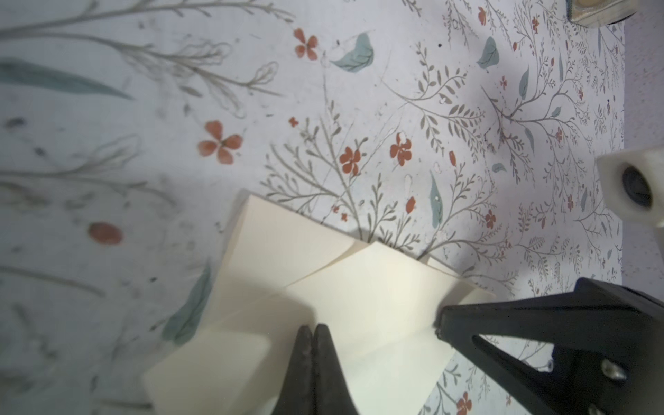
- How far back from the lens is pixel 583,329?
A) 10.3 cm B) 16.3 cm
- A)
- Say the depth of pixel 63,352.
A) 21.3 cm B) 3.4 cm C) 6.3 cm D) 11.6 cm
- C)
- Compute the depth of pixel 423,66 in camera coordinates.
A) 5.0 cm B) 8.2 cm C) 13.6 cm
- C)
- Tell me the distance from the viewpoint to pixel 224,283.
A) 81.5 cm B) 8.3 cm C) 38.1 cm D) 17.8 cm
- B)
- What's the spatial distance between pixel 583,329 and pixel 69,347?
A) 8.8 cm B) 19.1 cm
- B)
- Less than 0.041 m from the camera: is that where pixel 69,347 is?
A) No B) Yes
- A)
